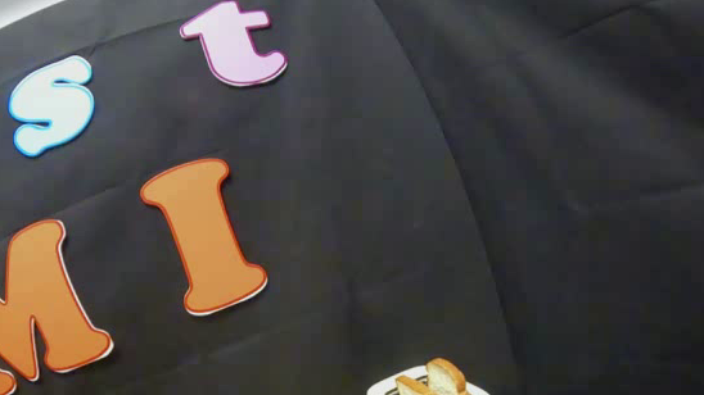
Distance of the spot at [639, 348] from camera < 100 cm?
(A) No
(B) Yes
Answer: (B)
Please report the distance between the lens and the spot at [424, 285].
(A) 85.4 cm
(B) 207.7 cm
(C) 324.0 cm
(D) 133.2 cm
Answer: (A)
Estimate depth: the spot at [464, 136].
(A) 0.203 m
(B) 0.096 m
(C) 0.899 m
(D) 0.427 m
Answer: (C)
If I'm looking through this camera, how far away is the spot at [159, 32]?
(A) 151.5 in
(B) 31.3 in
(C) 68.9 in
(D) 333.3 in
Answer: (B)
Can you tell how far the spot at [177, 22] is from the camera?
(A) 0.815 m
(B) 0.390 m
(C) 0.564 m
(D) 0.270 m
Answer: (A)
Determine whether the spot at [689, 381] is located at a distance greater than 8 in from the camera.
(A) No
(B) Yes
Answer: (B)
